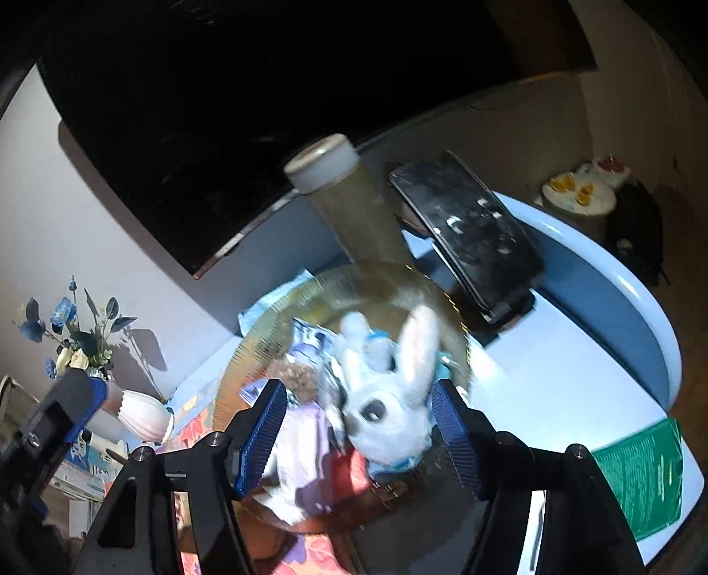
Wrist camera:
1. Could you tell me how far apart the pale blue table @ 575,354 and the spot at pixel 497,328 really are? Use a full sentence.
The distance separating the pale blue table @ 575,354 and the spot at pixel 497,328 is roughly 8.8 cm.
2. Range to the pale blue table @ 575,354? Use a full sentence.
In this image, the depth of the pale blue table @ 575,354 is roughly 19.0 cm.
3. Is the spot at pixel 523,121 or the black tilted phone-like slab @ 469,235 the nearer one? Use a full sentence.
Weighing the spot at pixel 523,121 against the black tilted phone-like slab @ 469,235 for camera distance, the nearer is the black tilted phone-like slab @ 469,235.
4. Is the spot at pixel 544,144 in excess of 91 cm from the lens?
No
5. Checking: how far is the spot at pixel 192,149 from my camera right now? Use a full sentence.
The camera is separated from the spot at pixel 192,149 by 22.0 cm.
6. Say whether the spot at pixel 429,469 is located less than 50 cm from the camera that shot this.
Yes
